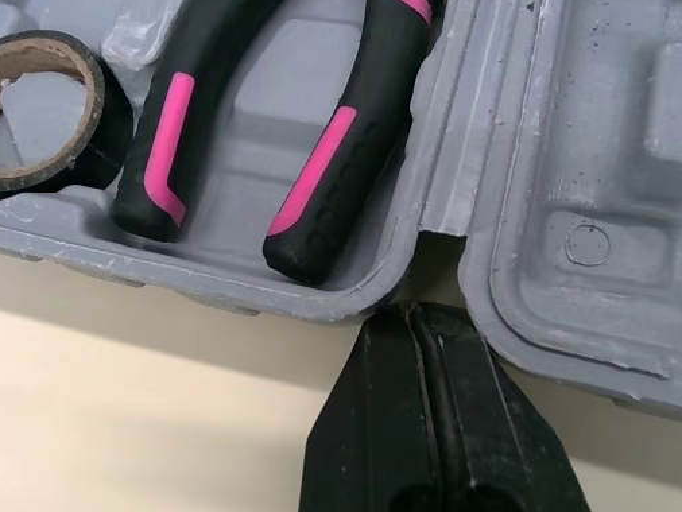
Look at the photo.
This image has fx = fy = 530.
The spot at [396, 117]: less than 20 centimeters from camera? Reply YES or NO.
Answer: YES
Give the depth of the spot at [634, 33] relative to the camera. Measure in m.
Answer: 0.107 meters
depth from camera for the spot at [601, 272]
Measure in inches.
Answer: 3.7 inches
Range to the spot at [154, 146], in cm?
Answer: 10.0 centimeters
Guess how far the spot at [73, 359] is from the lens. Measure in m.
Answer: 0.112 meters
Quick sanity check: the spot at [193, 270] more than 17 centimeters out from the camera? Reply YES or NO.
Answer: NO
